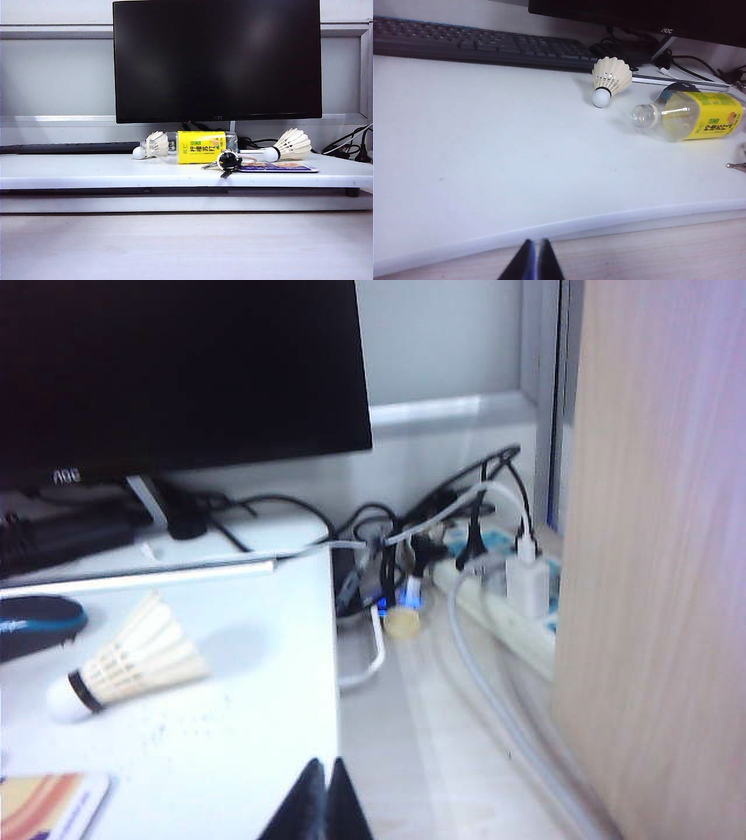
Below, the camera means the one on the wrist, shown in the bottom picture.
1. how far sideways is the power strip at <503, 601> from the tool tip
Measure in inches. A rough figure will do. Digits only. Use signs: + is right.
+4
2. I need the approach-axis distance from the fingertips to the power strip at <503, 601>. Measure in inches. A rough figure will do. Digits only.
12
